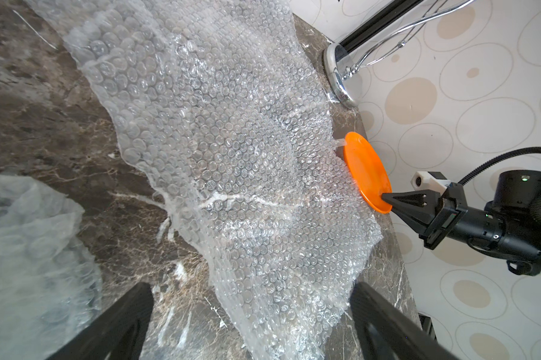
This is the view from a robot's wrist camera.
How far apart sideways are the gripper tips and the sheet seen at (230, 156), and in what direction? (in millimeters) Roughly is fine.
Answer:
22 millimeters to the left.
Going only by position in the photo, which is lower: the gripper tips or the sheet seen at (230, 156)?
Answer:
The gripper tips.
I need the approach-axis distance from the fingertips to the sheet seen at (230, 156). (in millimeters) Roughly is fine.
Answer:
~147 millimeters.
